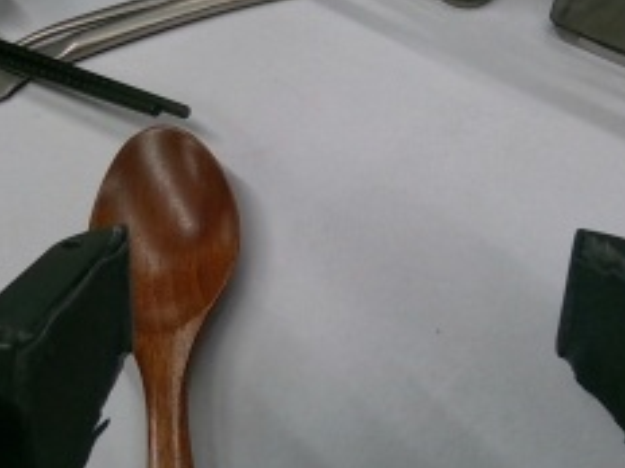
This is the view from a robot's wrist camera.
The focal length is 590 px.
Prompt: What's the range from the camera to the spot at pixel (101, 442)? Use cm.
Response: about 13.3 cm

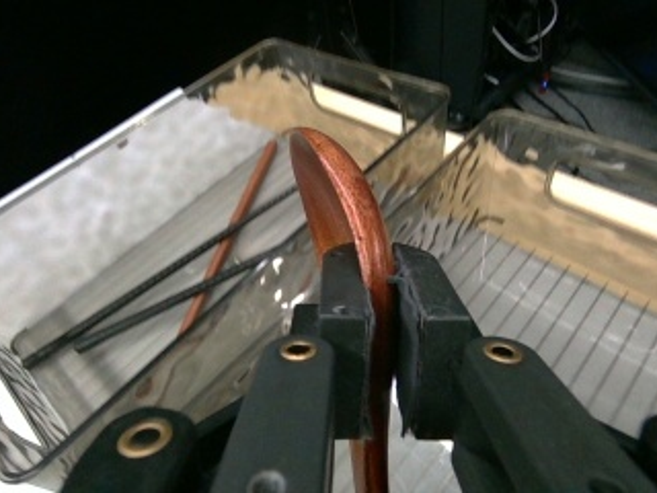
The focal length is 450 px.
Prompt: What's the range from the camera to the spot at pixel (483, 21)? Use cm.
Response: about 113.0 cm

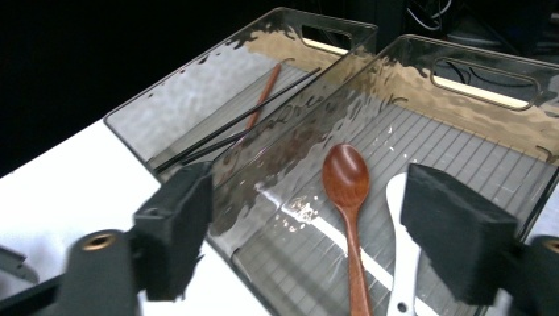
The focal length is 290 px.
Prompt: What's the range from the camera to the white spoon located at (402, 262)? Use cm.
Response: about 20.7 cm

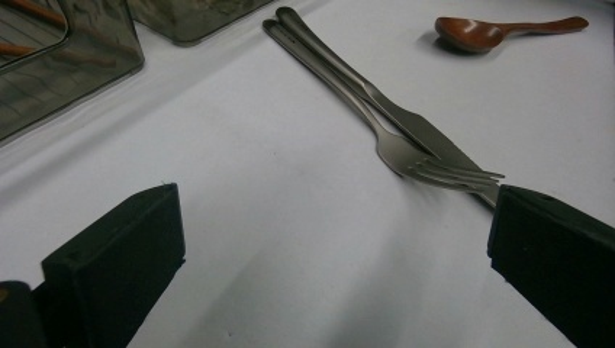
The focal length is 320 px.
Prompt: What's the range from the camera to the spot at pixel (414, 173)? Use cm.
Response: about 15.8 cm

